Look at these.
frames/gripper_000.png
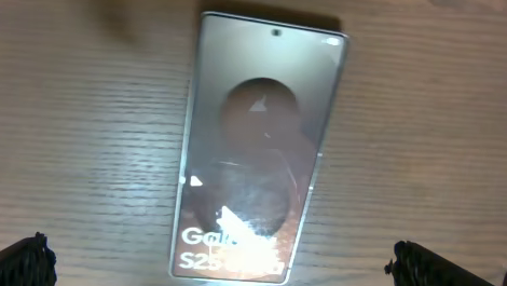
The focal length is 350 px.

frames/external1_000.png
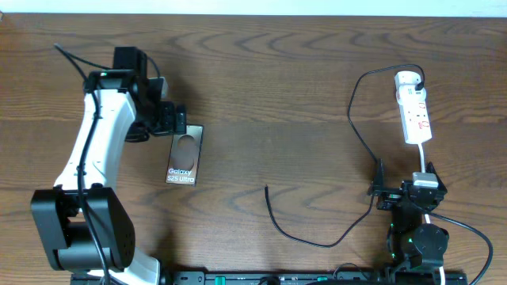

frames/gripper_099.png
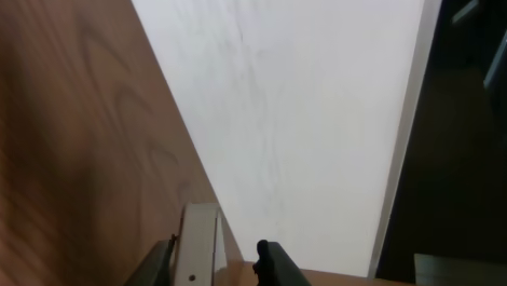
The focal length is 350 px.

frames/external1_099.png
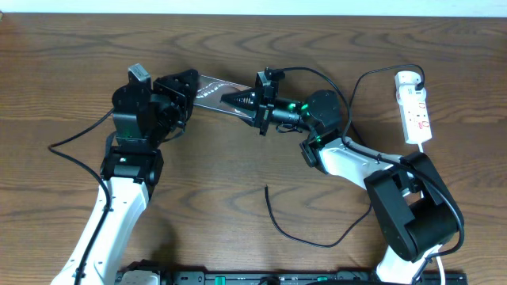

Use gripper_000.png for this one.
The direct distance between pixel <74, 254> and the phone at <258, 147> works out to 13.7 centimetres.
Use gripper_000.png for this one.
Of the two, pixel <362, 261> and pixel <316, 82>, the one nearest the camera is pixel <316, 82>.
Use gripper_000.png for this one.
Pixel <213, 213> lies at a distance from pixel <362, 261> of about 11.7 centimetres.
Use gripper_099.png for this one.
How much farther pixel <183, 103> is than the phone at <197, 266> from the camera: 52.5 centimetres.
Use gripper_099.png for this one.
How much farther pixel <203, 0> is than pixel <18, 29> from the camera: 15.0 centimetres.
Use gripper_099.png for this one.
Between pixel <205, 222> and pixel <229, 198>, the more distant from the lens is pixel <229, 198>.
